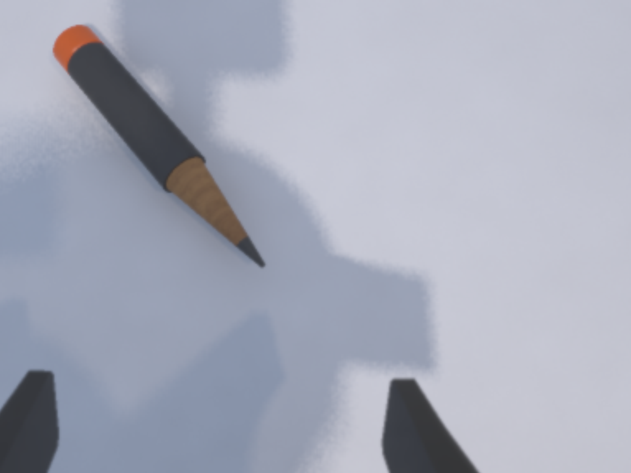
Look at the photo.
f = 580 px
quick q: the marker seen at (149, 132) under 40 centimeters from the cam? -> yep
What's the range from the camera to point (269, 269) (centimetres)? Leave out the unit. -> 15.8
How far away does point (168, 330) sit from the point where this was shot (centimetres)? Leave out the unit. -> 15.4
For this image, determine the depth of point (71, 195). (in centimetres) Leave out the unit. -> 16.6
